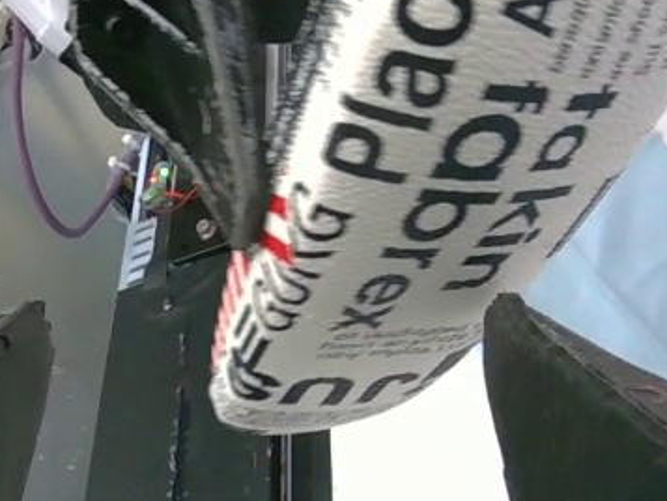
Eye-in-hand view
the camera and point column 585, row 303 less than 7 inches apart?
no
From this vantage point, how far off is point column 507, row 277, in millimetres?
149 millimetres
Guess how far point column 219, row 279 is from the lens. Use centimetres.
51.6 centimetres
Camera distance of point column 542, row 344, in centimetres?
12.0 centimetres
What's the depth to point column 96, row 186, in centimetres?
63.7 centimetres
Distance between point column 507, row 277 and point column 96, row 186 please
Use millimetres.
540 millimetres
